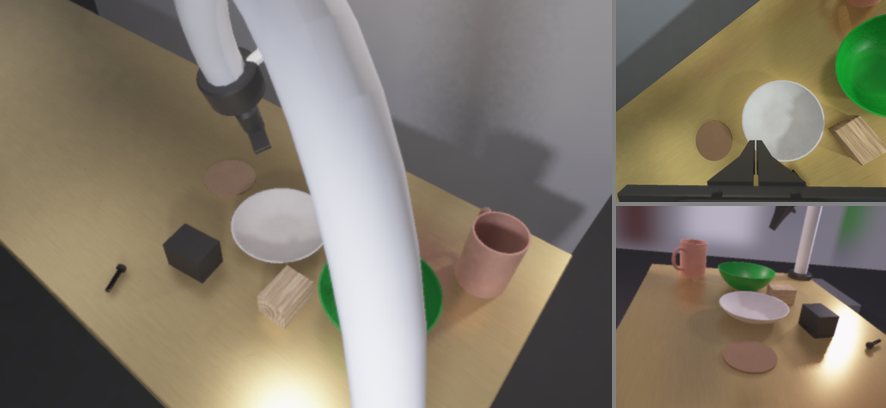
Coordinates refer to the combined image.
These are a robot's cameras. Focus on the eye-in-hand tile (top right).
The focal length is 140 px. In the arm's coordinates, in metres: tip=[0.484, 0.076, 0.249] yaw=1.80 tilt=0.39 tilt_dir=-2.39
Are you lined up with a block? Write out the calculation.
Block: pixel (858, 139)
Where the gripper would land: (773, 126)
Gap right in the image ≈ 0.139 m
Gap up in the image ≈ -0.015 m
Image right, in the arm's axes = (cos(yaw), sin(yaw)) = (cos(1.80), sin(1.80)) = (-0.227, 0.974)
Image up, in the arm's axes = (-sin(yaw), cos(yaw)) = (-0.974, -0.227)
Move = gap right × image right + gap up × image up = 0.139 × (-0.227, 0.974) + (-0.015) × (-0.974, -0.227) = (-0.017, 0.139) m
Goal = tip + move = (0.484, 0.076) + (-0.017, 0.139) = (0.467, 0.215) m
Distance to move = √((-0.017)² + 0.139²) = 0.140 m
Lined up (within 0.02 m)? 0.140 ≥ 0.02, so no
